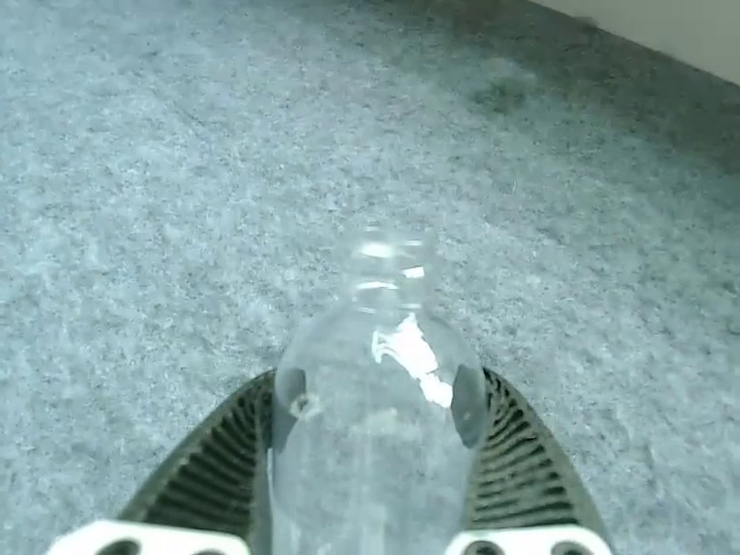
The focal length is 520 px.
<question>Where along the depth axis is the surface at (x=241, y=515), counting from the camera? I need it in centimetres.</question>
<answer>8.4 cm.</answer>
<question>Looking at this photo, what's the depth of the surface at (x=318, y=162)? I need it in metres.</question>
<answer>0.300 m.</answer>
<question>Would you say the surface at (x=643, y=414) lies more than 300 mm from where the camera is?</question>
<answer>No.</answer>
